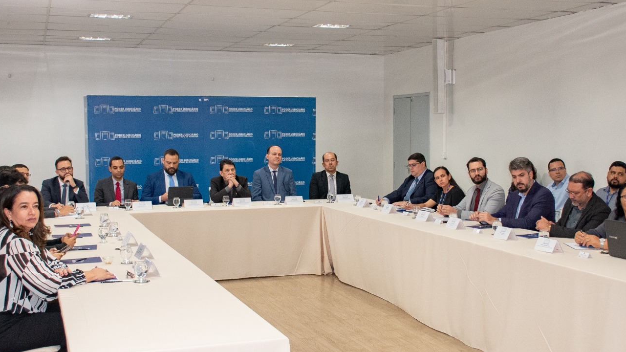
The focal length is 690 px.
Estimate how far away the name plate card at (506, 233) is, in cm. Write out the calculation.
Edge pixels: (493, 234), (516, 237)
Real size ≈ 14.4 cm
Size in pixels = sqrt((516 - 493)^2 + (237 - 234)^2) = 23 px
Distance from the camera = focal length * real size / size in pixels = 690 * 14.4 / 23 = 432.0 cm
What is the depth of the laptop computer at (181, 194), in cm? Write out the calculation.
Edge pixels: (167, 195), (193, 195)
Real size ≈ 24.8 cm
Size in pixels = 193 - 167 = 26 px
Distance from the camera = focal length * real size / size in pixels = 690 * 24.8 / 26 = 658.2 cm
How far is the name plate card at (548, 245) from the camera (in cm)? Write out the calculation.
Edge pixels: (534, 246), (562, 251)
Real size ≈ 16.0 cm
Size in pixels = sqrt((562 - 534)^2 + (251 - 246)^2) = 28 px
Distance from the camera = focal length * real size / size in pixels = 690 * 16.0 / 28 = 394.3 cm
